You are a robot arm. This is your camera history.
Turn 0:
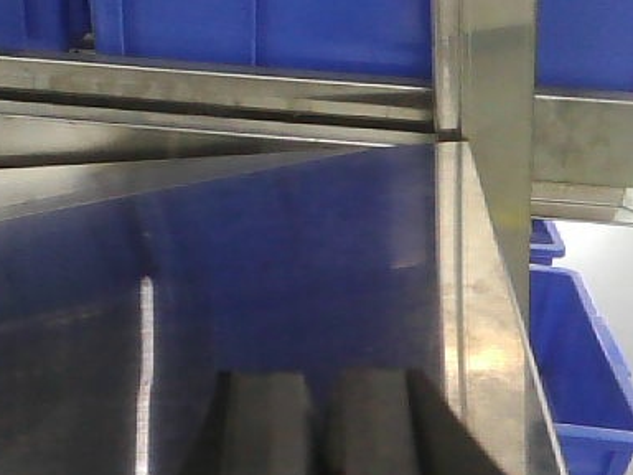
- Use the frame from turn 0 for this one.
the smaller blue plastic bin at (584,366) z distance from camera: 1147 millimetres
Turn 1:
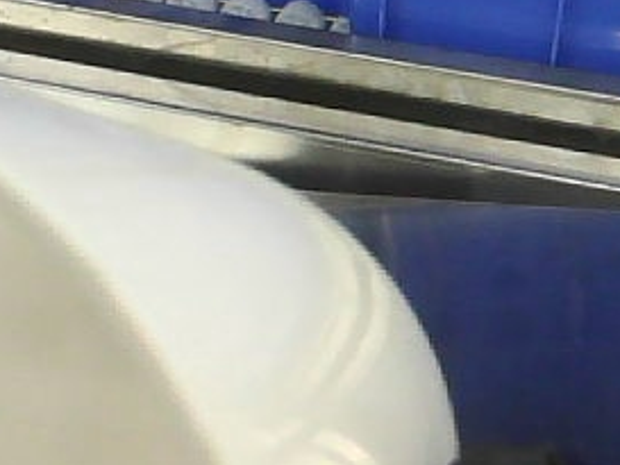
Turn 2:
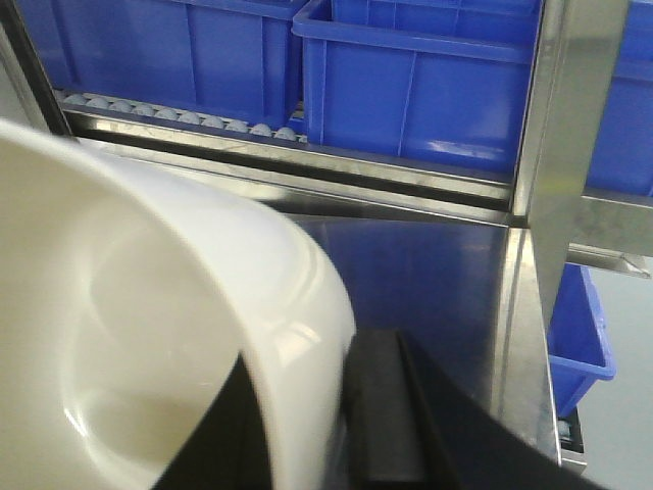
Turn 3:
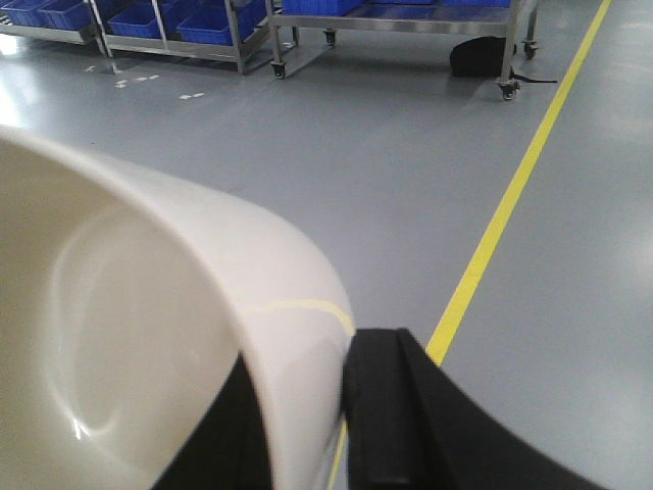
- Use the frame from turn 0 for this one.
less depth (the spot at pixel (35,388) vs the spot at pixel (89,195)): The spot at pixel (35,388)
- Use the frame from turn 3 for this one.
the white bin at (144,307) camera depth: 154 millimetres
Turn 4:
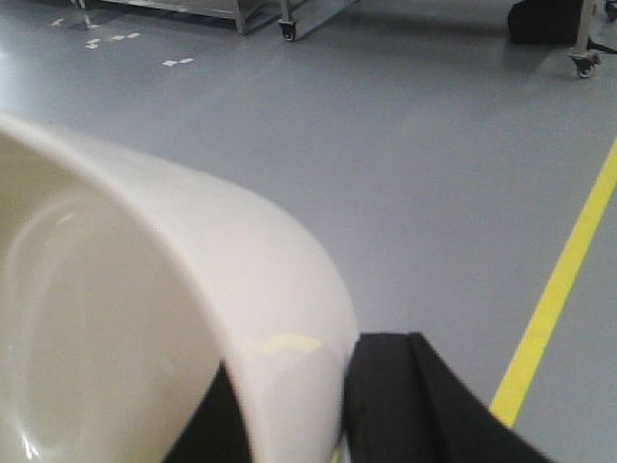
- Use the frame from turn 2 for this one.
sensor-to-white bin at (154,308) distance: 160 millimetres
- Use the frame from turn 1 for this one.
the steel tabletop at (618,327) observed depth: 504 millimetres
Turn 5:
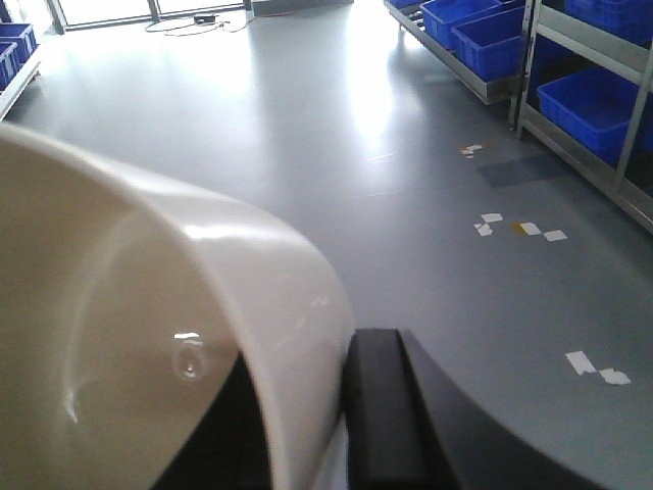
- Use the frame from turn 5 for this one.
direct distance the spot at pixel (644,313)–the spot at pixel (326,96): 2106 millimetres
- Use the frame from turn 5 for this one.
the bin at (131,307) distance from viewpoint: 165 millimetres
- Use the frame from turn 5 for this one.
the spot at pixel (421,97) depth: 2823 millimetres
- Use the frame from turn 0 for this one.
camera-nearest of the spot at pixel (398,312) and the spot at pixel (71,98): The spot at pixel (398,312)
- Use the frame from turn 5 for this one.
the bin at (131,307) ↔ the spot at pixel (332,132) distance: 2499 millimetres
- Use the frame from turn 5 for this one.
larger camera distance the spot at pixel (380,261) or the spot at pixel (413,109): The spot at pixel (413,109)
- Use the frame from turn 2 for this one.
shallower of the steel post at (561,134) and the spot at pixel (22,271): The spot at pixel (22,271)
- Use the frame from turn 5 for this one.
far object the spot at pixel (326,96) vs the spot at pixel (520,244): The spot at pixel (326,96)
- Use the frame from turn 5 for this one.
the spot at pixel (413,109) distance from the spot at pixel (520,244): 1238 millimetres
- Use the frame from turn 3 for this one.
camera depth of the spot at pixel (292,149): 2402 millimetres
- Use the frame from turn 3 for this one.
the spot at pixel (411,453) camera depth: 79 millimetres
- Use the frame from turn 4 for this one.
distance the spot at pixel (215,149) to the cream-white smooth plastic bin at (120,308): 2082 millimetres
